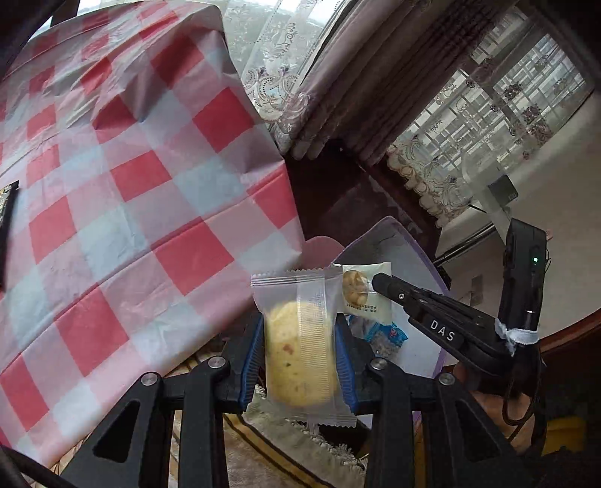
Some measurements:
Question: Compute the norm of the vector from pixel (308, 369) to pixel (494, 242). Use inches. Just the number.
Answer: 66.7

Question: Which of pixel (308, 369) and pixel (136, 261) is at the front, depth-wise?
Answer: pixel (308, 369)

Question: Find the depth of pixel (313, 344). Use inches. Just the number.
Answer: 4.3

Question: What's the distance between pixel (345, 360) and pixel (418, 156) in inches? Just the number.
Answer: 67.9

Question: I'd like the distance from the camera to pixel (345, 360). Use inches. Just the number.
Answer: 3.4

Question: Depth of pixel (494, 242) from the viewer in inches? Just the number.
Answer: 44.9

Question: Is pixel (316, 110) farther from the camera than pixel (418, 156), or is it the other way around?
Answer: pixel (418, 156)

